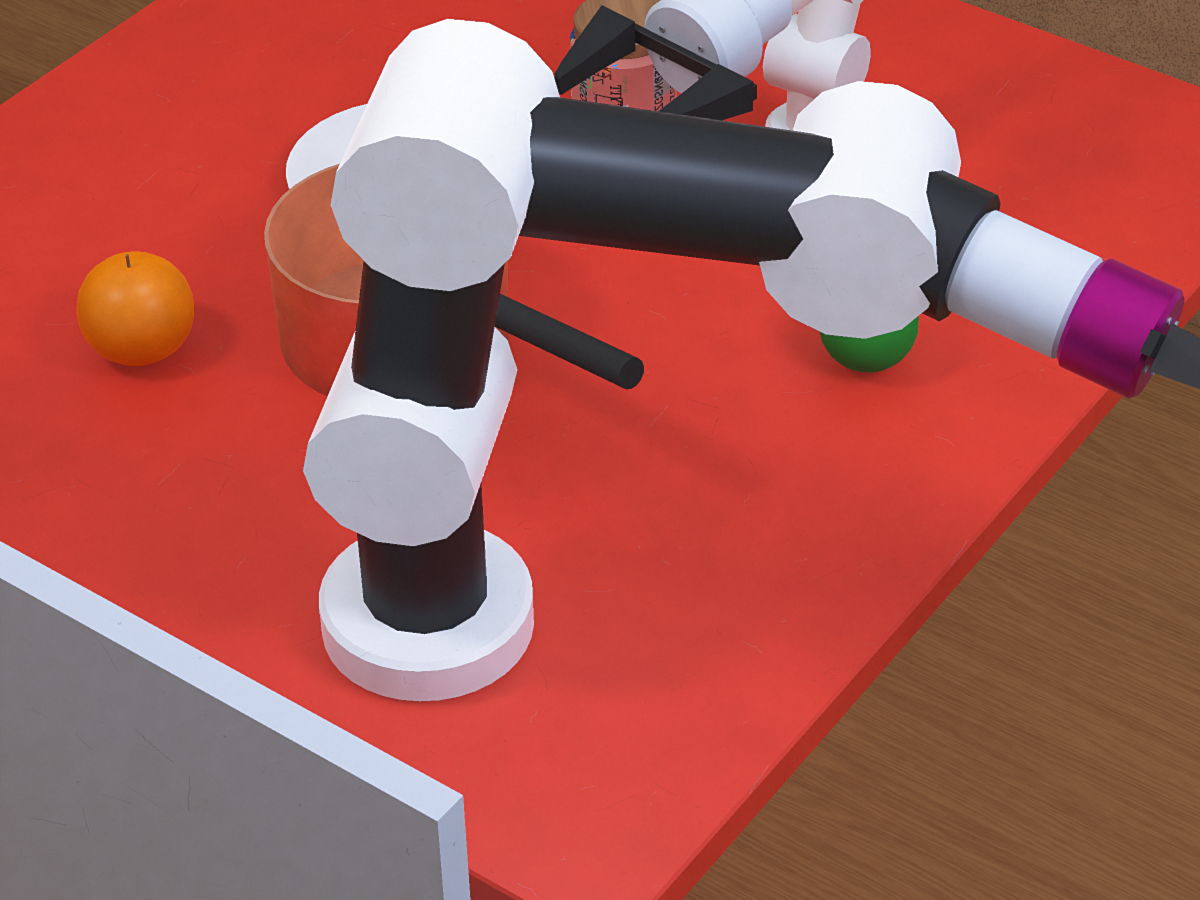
What depth would a depth sensor at the camera report for point (1147, 663)? Give it in metres. Depth: 2.81 m.
How far off is point (605, 137) from whoever took this picture? Give it in metres. Point (605, 137) sits about 1.57 m away.
Give me the depth of point (672, 441). Give it in metres. It's 1.96 m away.
Could you estimate how far point (282, 264) is from the camera? Give it in metres. Close to 2.03 m.
Straight-line distance, point (484, 231) to point (672, 441)? Give it in metres. Straight line: 0.46 m.
